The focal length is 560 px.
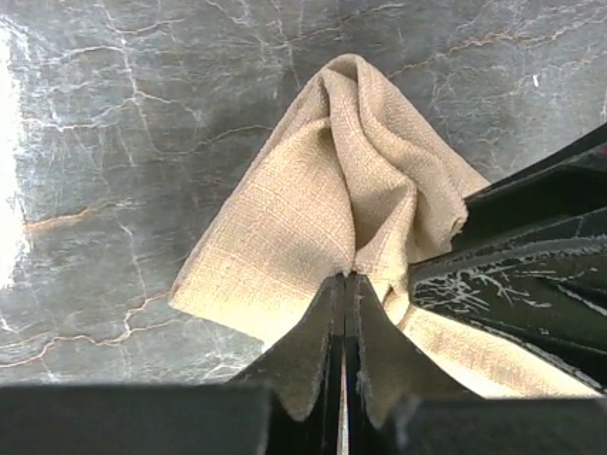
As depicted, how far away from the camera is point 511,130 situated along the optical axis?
0.657ft

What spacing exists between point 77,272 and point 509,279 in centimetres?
12.3

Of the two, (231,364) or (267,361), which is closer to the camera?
(267,361)

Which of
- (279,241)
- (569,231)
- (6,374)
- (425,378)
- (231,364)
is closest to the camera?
(425,378)

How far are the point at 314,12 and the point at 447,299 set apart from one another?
9.4cm

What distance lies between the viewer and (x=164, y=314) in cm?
18.3

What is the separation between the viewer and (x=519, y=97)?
0.197m

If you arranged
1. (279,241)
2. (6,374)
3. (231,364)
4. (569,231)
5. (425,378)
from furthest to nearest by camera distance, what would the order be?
(231,364) > (6,374) > (279,241) > (569,231) > (425,378)

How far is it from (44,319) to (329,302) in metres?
0.097

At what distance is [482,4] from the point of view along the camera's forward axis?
182 mm

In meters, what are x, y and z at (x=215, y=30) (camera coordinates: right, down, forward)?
(-0.025, -0.056, 0.161)

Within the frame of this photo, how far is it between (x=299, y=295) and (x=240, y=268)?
1.7cm

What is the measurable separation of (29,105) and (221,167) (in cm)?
5.4

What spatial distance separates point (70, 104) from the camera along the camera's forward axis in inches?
6.15

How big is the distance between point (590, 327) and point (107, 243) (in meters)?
0.134

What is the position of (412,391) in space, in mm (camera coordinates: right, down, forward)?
(15, 23, 76)

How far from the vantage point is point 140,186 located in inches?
6.64

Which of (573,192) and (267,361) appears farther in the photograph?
(573,192)

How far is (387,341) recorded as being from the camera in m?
0.098

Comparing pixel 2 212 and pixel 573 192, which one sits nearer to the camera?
pixel 573 192

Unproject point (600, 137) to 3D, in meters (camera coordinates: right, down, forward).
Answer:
(0.070, -0.021, 0.125)

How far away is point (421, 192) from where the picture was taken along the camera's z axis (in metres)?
0.146

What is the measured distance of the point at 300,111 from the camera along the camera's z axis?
0.162 meters
